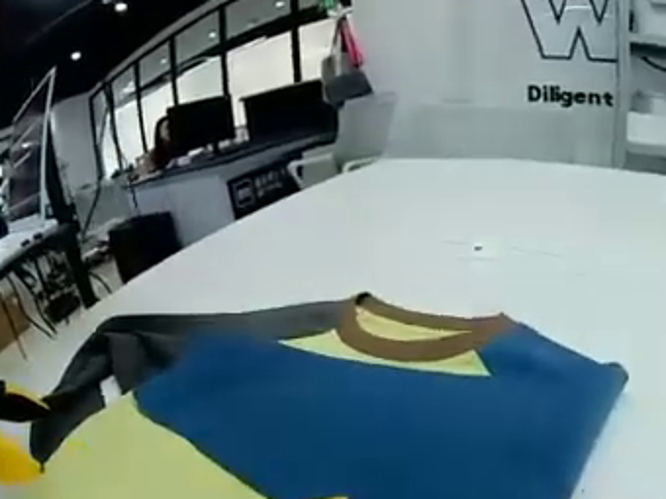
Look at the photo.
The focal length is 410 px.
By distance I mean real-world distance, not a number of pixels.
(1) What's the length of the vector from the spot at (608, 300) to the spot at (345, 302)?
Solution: 23.0 centimetres
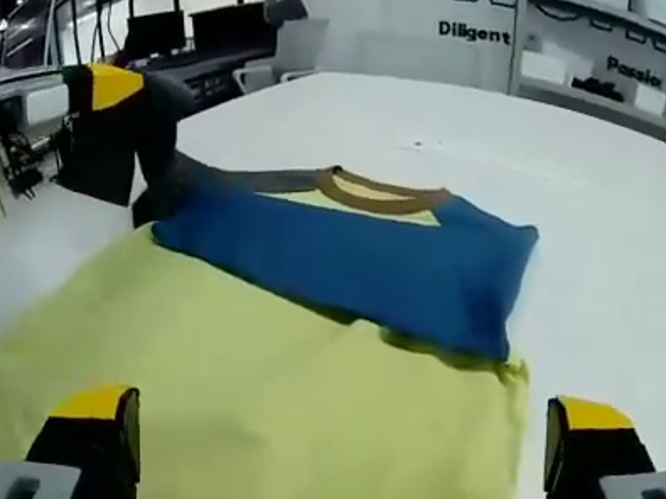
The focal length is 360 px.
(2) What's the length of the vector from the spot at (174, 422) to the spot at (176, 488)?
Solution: 3.8 centimetres
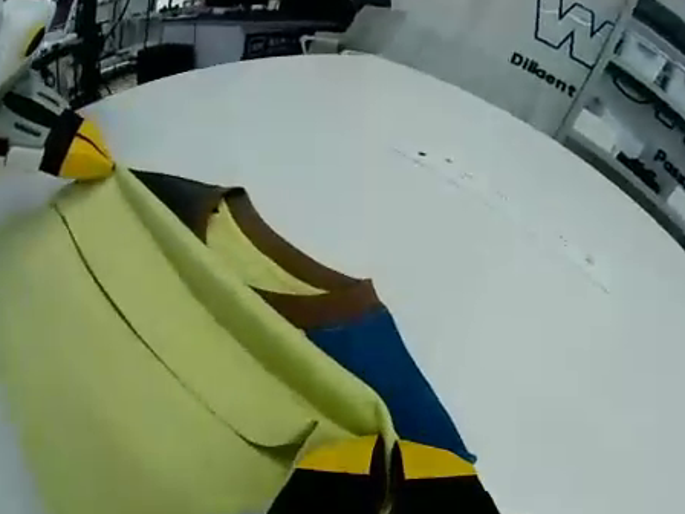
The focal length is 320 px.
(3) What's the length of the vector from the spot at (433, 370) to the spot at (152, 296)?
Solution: 15.6 centimetres
